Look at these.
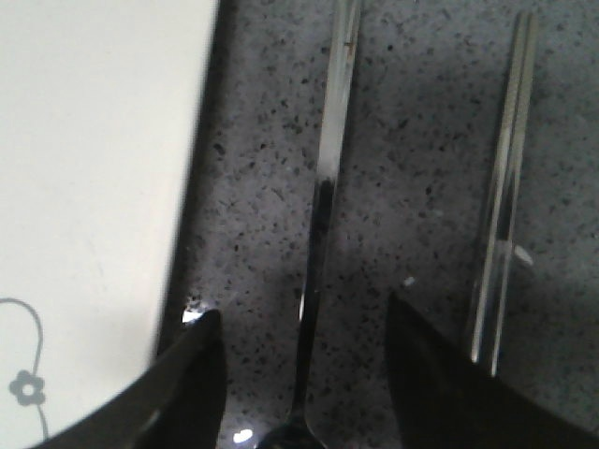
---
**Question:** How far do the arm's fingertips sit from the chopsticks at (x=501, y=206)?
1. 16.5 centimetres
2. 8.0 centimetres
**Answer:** 2. 8.0 centimetres

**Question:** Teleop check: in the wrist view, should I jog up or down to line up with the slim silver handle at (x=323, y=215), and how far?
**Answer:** 1.7 centimetres up

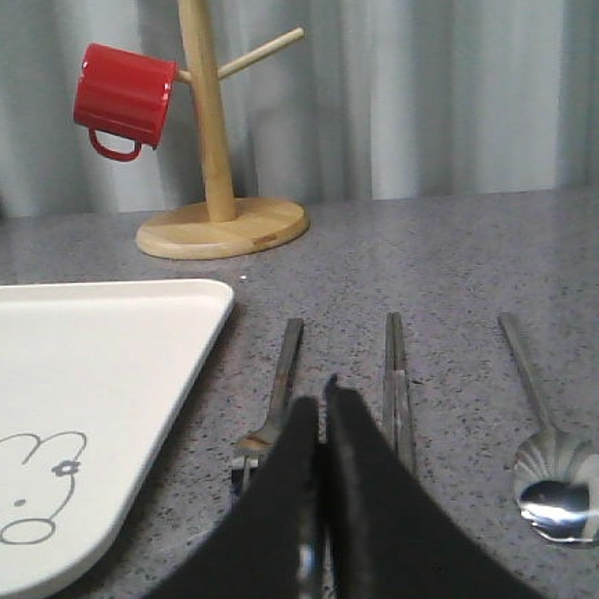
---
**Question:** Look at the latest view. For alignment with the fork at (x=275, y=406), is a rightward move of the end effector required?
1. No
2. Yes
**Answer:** 1. No

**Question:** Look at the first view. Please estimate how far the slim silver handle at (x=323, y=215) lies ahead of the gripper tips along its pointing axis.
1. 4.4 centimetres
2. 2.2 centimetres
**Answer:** 1. 4.4 centimetres

